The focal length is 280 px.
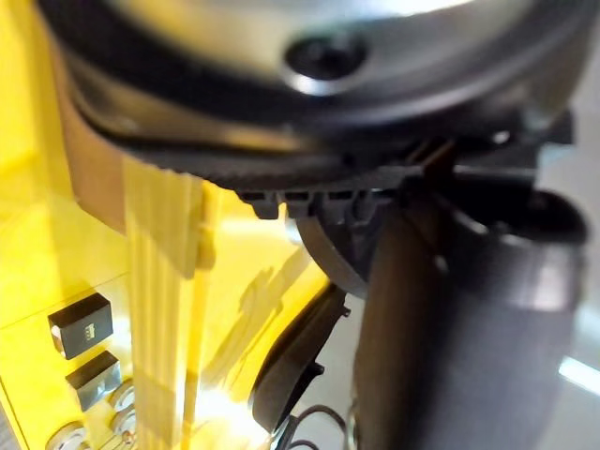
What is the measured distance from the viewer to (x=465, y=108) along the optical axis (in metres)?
0.049

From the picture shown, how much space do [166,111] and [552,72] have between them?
0.070 meters

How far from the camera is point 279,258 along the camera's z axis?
21.6 cm

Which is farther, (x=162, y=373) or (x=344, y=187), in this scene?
(x=162, y=373)

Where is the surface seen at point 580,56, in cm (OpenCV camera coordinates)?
(6.3, -4.4, 6.3)

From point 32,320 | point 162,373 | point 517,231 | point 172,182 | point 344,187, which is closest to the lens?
point 517,231

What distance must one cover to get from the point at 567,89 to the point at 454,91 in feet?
0.137

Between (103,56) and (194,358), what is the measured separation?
0.174 metres

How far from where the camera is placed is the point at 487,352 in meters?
0.042

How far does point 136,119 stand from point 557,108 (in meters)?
0.089

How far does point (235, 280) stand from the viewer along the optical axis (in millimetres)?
170

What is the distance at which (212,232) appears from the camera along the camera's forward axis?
5.22 inches

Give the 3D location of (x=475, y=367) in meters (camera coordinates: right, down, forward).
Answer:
(0.025, 0.019, 0.043)

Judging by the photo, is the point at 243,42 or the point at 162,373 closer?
the point at 243,42

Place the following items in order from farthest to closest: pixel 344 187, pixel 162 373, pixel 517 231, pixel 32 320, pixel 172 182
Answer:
pixel 32 320
pixel 162 373
pixel 172 182
pixel 344 187
pixel 517 231

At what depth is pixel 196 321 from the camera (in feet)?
0.532

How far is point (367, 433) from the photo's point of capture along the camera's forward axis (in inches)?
2.46

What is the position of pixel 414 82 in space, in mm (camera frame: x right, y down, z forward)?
(17, -27, 46)

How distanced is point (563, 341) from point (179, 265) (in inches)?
5.40

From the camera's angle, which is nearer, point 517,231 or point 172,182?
point 517,231

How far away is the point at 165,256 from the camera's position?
0.442 feet

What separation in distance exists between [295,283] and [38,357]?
0.881m

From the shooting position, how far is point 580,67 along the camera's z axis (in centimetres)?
6.5
